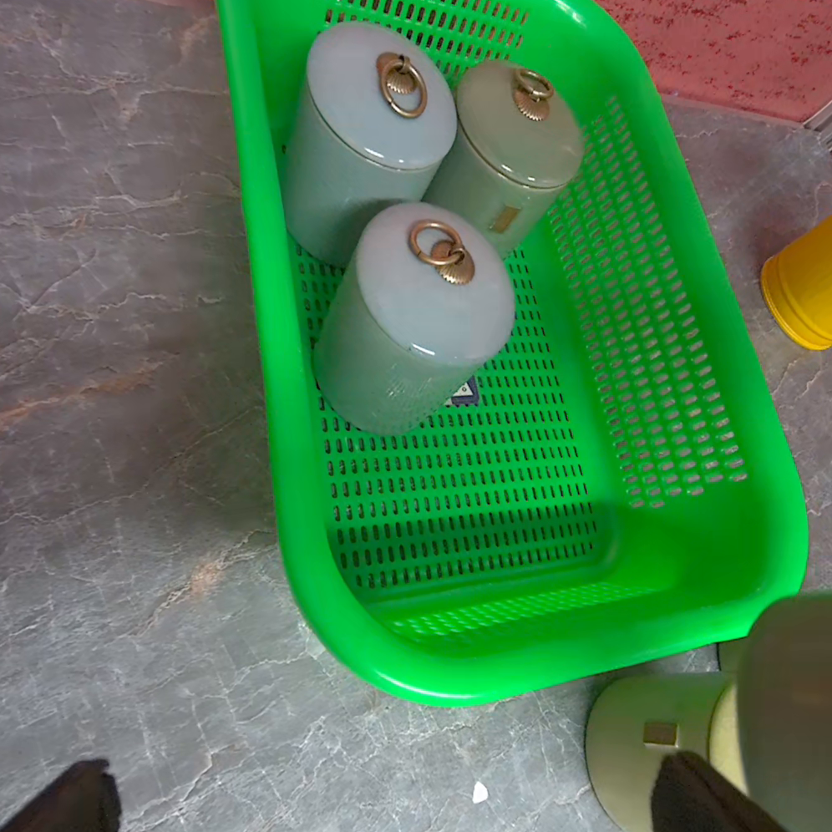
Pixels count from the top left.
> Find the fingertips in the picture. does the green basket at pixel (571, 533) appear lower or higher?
higher
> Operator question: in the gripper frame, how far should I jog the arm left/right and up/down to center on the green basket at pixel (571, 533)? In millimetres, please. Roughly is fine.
right by 116 mm, down by 103 mm
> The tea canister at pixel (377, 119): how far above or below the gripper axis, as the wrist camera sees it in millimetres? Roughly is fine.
up by 105 mm
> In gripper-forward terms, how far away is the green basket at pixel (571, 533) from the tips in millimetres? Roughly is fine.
228 mm
